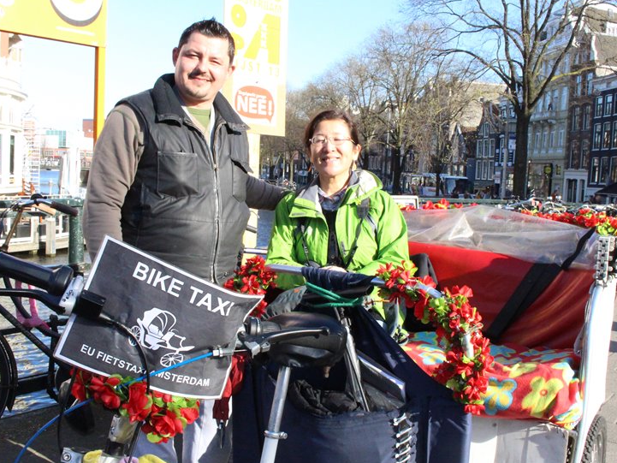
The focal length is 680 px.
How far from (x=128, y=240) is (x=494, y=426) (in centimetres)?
159

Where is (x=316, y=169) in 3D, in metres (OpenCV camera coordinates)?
(0.04, -0.29, 3.19)

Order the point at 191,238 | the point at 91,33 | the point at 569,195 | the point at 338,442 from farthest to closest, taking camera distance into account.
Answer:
the point at 569,195 > the point at 91,33 > the point at 191,238 > the point at 338,442

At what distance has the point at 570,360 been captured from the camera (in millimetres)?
2896

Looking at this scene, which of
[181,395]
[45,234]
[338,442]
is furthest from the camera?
[45,234]

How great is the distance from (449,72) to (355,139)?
25.0 metres

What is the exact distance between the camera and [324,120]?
3131 mm

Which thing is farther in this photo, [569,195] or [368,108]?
[569,195]

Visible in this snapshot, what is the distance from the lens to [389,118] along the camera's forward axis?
43.8m

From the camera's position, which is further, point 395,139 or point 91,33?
point 395,139

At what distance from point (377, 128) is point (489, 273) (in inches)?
1619

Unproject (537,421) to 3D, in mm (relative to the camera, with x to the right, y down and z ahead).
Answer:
(840, 696, 2461)

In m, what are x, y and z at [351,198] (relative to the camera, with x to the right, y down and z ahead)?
(0.19, -0.14, 2.95)

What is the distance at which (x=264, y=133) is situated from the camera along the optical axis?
16.4 ft

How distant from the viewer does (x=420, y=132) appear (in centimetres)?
3928

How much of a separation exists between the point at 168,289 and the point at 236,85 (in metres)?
3.46

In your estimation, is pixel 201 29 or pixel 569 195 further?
pixel 569 195

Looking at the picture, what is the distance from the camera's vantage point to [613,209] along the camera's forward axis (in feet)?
24.0

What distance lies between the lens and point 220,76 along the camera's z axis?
2.81m

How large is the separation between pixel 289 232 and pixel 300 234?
0.17 feet

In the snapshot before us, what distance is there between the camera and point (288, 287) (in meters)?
2.83

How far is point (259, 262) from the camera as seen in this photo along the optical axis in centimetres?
267

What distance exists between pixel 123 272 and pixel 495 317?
8.49 feet
